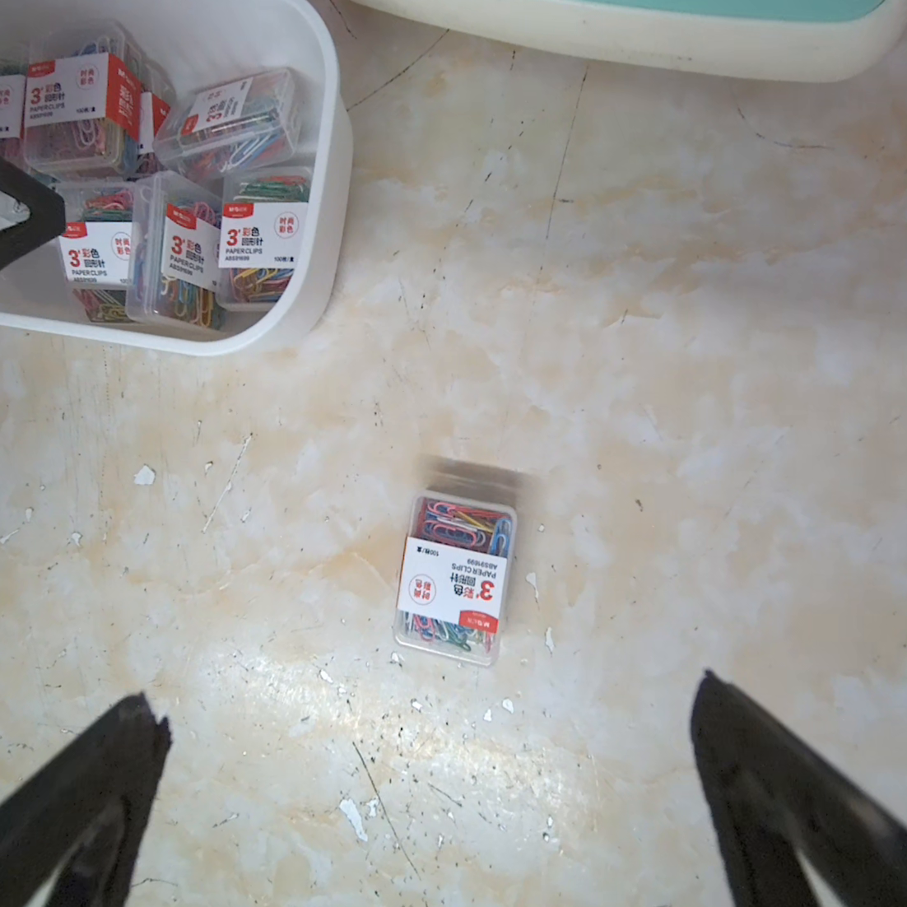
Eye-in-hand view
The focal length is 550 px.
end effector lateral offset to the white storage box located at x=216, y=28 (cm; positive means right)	-11
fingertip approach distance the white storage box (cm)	27
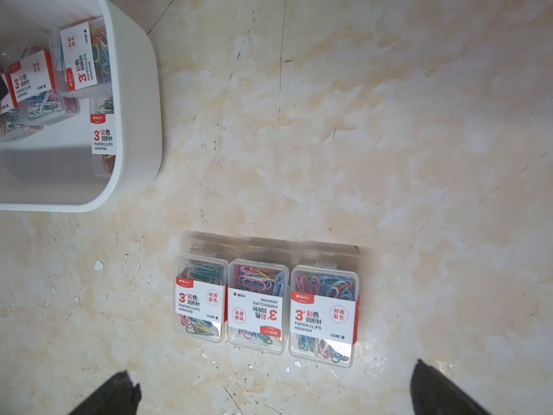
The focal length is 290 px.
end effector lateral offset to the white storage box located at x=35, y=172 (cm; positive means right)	-26
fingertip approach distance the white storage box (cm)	24
